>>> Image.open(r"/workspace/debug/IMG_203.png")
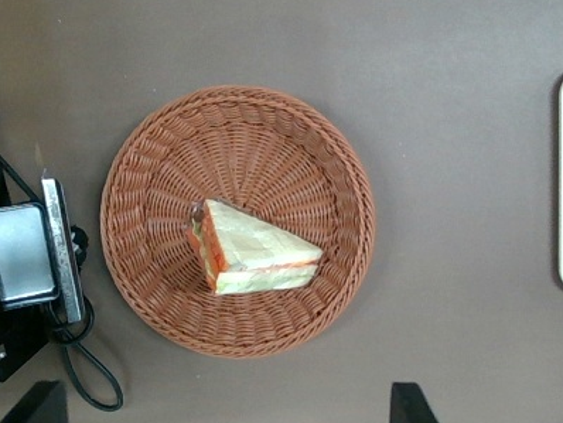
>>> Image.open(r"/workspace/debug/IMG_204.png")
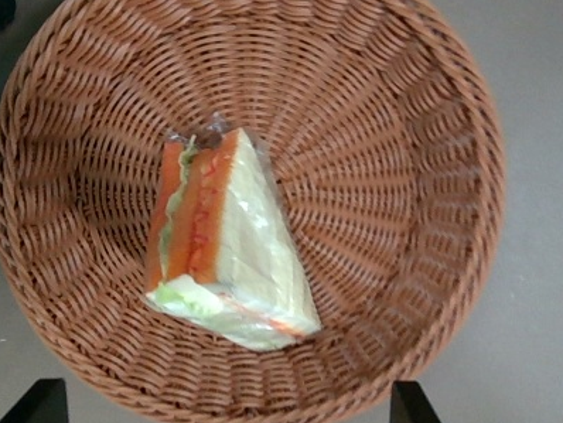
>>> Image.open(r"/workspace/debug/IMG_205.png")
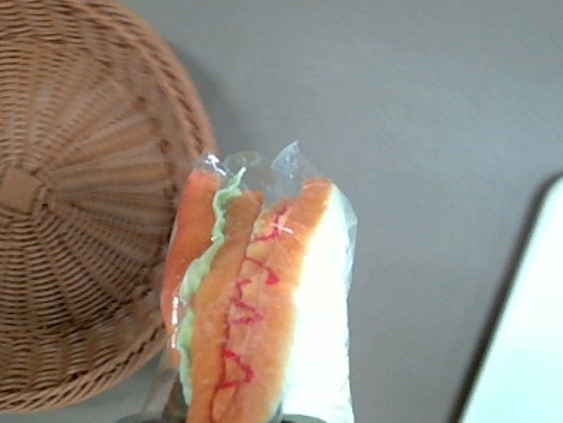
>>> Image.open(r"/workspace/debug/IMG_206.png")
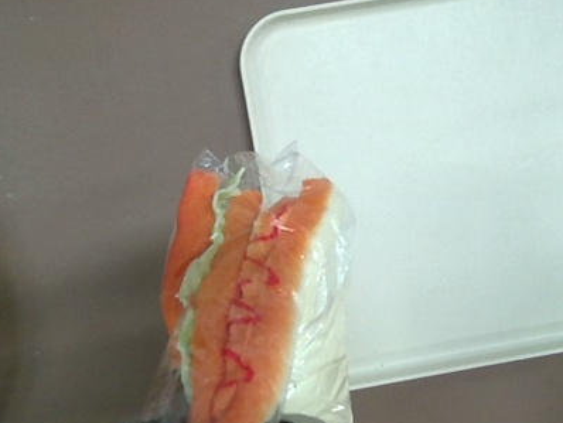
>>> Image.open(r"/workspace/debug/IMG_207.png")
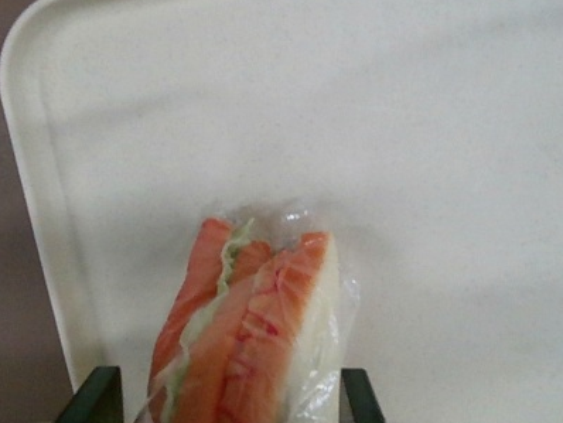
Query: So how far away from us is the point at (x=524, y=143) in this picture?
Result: 210 millimeters
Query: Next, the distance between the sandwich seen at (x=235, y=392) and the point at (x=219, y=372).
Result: 7 millimeters
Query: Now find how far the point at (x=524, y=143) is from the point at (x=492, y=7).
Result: 52 millimeters
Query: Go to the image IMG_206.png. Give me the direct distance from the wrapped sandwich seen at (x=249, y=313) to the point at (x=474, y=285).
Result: 300 millimeters
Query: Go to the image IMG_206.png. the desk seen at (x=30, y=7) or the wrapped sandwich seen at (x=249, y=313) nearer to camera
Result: the wrapped sandwich
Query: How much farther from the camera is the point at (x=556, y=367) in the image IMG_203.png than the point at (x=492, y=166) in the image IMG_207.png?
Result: 451 millimeters
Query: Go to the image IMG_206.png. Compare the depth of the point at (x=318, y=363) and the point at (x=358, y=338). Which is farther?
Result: the point at (x=358, y=338)
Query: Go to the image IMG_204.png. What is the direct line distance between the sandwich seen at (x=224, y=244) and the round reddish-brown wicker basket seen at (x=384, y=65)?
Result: 160 millimeters
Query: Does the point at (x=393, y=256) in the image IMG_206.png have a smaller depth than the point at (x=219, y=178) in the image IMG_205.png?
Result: no
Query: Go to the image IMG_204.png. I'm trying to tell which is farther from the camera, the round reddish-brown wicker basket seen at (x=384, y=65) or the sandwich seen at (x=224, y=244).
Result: the round reddish-brown wicker basket
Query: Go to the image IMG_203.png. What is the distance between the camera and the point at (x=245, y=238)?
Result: 554 millimeters
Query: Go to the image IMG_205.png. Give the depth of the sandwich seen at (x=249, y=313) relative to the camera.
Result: 132 millimeters
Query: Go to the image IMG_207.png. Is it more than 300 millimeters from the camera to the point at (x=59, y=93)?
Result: no
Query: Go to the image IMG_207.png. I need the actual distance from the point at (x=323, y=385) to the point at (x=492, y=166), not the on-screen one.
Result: 106 millimeters
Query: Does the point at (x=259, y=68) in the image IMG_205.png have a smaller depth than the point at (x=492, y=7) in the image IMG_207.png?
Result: no
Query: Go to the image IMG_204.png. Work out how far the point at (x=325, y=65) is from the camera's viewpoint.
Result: 336 millimeters
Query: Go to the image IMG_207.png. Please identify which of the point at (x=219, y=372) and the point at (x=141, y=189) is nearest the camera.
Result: the point at (x=219, y=372)
